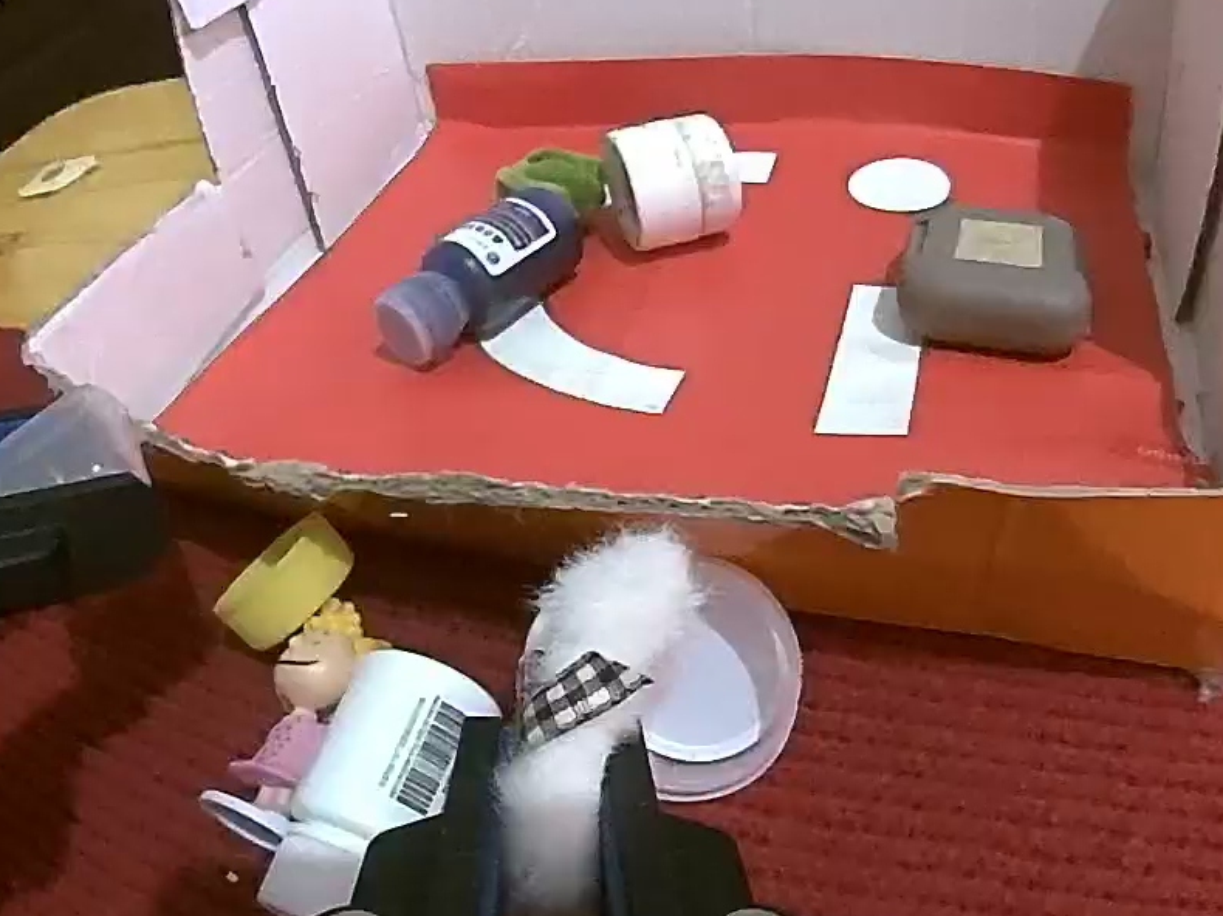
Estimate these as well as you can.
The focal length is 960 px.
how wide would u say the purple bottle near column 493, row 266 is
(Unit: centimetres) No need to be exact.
3 cm
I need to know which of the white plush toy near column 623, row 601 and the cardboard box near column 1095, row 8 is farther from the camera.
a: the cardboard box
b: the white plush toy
a
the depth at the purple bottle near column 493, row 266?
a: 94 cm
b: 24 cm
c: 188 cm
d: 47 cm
b
